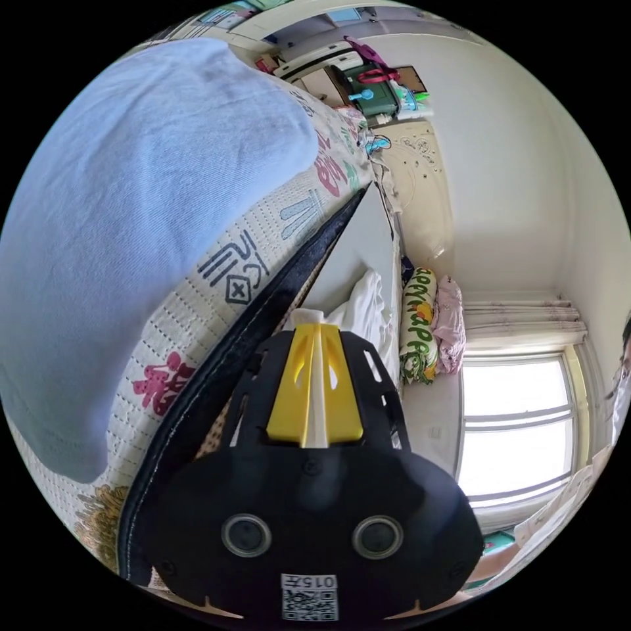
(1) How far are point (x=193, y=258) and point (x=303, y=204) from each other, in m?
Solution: 0.338
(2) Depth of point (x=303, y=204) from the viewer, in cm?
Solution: 38.4
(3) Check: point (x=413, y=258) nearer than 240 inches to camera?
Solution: Yes
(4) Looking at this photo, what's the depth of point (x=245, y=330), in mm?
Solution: 239
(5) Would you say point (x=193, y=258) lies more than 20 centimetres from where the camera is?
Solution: No
